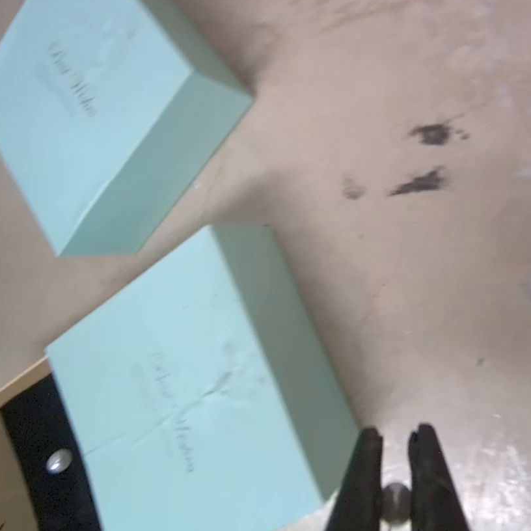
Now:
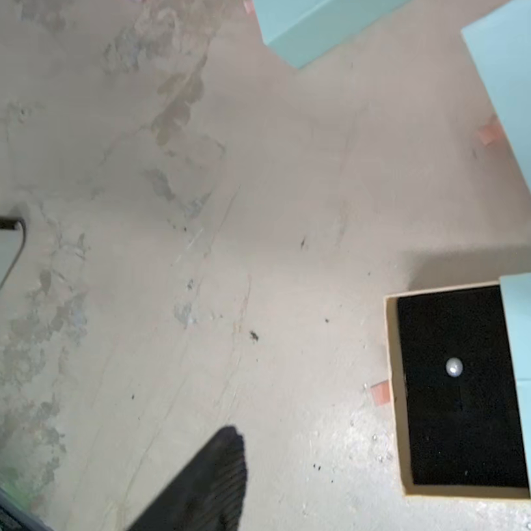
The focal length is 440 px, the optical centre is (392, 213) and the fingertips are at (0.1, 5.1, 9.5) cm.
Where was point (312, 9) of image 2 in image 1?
out of view
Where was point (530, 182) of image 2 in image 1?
[48, 233]
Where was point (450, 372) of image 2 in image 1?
[52, 470]
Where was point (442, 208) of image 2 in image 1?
[59, 280]
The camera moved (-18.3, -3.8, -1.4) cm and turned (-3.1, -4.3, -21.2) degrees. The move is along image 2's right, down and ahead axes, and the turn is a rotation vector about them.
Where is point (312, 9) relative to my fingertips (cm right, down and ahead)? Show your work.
Match in image 1: out of view, so can't triangulate
Depth by eye ≈ 26.0 cm
Right of the camera ≈ -4.8 cm
Down from the camera ≈ -11.3 cm
Offset = (right, down, depth) - fingertips = (-4.8, -11.3, 26.0) - (0.1, 5.1, 9.5) = (-4.9, -16.4, 16.5) cm
Between the fingers? no
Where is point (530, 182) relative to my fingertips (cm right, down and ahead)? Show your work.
Match in image 1: (48, 233)
Lens distortion: small
Corrected for the turn = (48, 233) rotated by (3.1, 4.3, 21.2) degrees = (115, 95)
Disparity in x = 115 - 530 = -415 px
Pixels from centre = 115 - 392 = -277 px
Depth = (focal length · move right - pixels from centre · move ahead) / disparity = (440 · (-18.3) - (-277) · (-1.4)) / (-415) = (-8052 - 387.8) / (-415) = -8439.8 / (-415) = 20.3 cm
Right of the camera = (x - centre x) · depth / focal length = (530 - 392) · 20.3 / 440 = 6.4 cm
Down from the camera = (y - centre y) · depth / focal length = (182 - 213) · 20.3 / 440 = -1.4 cm
Offset = (right, down, depth) - fingertips = (6.4, -1.4, 20.3) - (0.1, 5.1, 9.5) = (6.3, -6.5, 10.8) cm
Between the fingers? no
